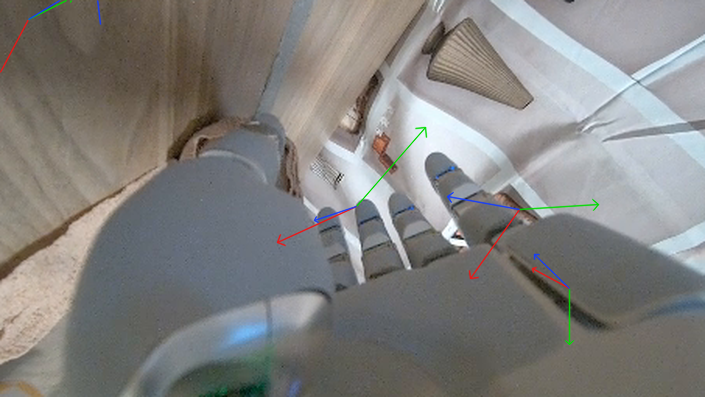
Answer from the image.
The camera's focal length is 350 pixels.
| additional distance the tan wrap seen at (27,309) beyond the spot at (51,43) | 6.4 cm |
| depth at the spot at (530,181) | 45.2 cm |
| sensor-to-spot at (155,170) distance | 16.4 cm |
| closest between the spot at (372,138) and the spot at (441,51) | the spot at (441,51) |
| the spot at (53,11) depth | 7.2 cm |
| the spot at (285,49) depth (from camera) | 18.3 cm |
